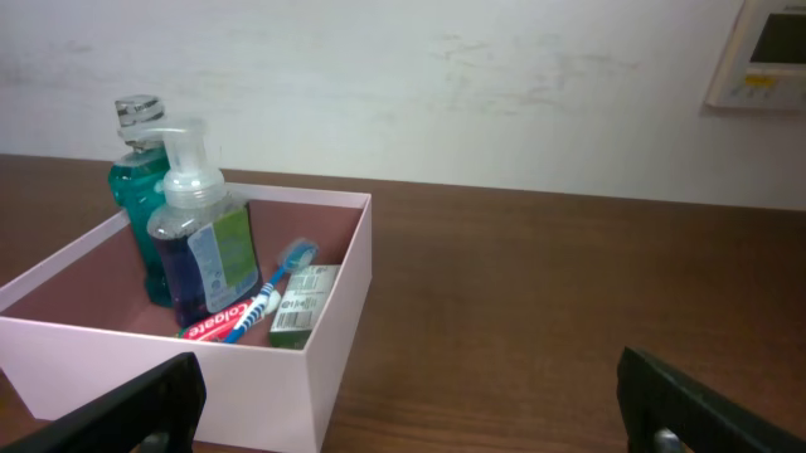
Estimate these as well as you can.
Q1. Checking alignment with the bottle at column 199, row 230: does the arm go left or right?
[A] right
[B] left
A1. [B] left

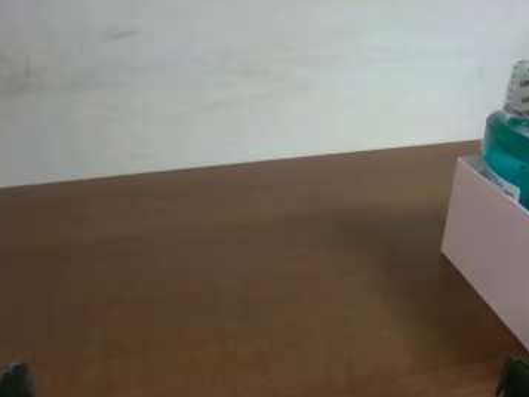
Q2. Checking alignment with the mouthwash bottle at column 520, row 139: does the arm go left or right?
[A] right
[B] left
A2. [A] right

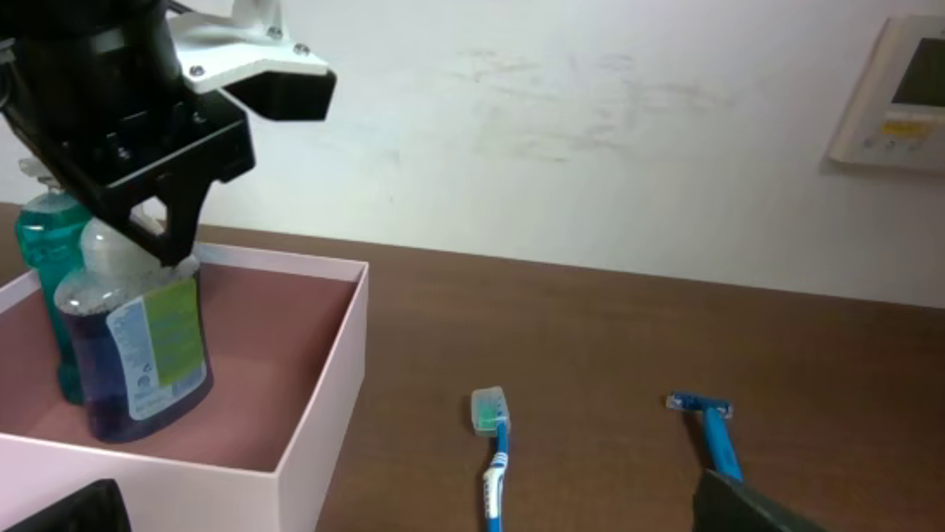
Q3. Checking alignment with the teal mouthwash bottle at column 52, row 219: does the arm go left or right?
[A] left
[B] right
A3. [A] left

